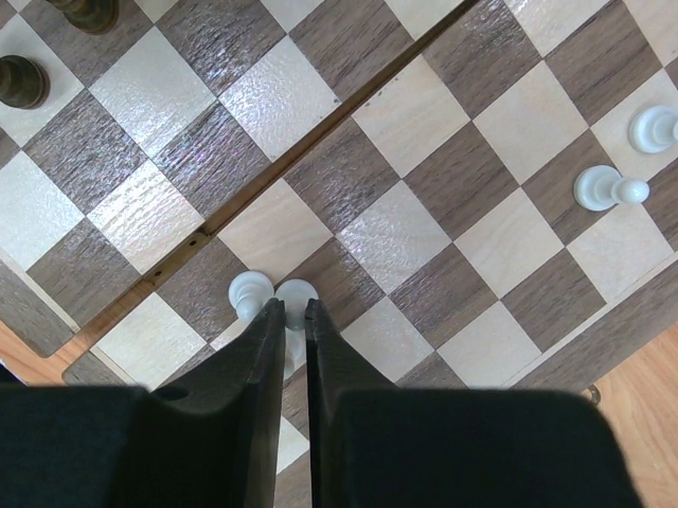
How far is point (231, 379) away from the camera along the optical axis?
0.265ft

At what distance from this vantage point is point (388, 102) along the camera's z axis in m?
0.152

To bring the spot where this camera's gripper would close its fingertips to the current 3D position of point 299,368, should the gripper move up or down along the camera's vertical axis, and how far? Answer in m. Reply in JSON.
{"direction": "down", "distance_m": 0.025}

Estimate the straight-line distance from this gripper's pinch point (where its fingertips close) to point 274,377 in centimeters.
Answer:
4.3

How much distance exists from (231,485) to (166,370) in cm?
11.8

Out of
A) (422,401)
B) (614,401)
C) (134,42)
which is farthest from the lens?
(614,401)

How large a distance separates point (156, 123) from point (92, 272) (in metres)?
0.057

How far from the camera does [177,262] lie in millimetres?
162

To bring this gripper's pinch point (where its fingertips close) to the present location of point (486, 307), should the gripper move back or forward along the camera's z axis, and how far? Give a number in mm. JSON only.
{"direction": "forward", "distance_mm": 25}

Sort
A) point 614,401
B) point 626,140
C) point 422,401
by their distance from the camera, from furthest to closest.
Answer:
point 614,401
point 626,140
point 422,401

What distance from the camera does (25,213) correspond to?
0.492ft

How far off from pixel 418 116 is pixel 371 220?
38mm

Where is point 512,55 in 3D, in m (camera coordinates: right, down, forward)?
(0.057, -0.066, 0.153)

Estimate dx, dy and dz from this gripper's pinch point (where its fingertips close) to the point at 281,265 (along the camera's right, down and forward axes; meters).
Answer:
(-0.007, -0.015, 0.013)

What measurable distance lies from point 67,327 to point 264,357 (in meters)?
0.106

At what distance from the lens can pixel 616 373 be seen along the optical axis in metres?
0.214

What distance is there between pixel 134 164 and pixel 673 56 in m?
0.186

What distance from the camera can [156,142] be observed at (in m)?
0.149

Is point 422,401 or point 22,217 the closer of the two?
point 422,401

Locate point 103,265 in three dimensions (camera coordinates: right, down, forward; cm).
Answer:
(-8.3, 0.4, 15.6)

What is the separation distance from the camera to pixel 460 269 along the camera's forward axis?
169mm

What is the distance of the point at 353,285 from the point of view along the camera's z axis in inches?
6.54

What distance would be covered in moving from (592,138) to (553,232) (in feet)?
0.114

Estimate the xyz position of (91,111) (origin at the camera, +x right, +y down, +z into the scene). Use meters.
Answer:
(-0.082, -0.047, 0.145)

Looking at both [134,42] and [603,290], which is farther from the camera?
[603,290]

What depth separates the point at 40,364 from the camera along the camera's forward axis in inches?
7.43

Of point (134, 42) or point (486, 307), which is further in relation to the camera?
point (486, 307)
